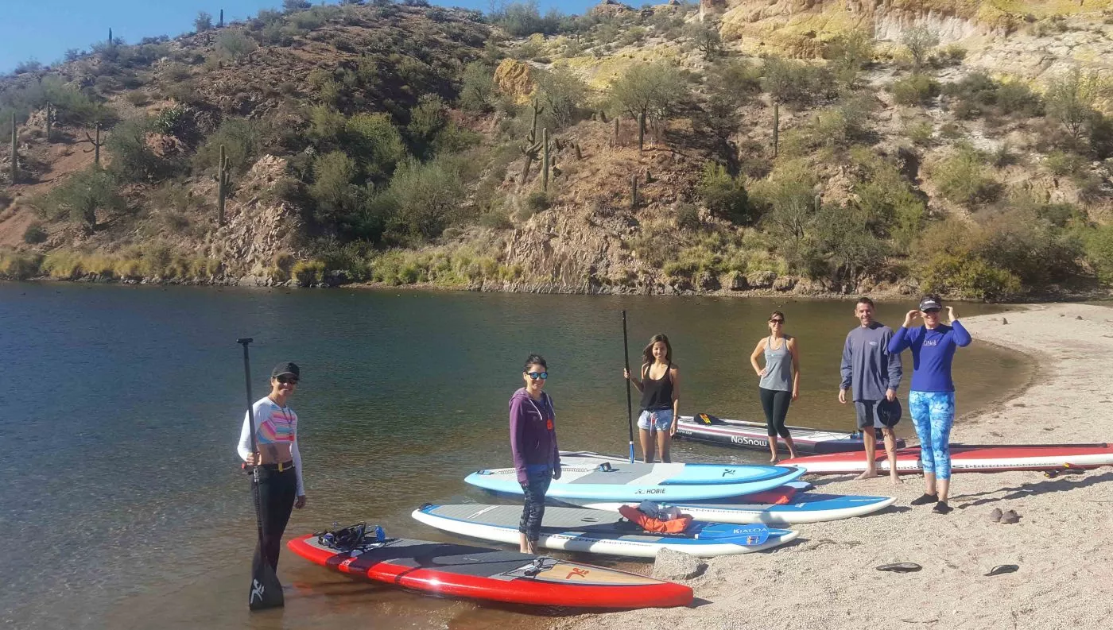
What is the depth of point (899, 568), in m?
5.594
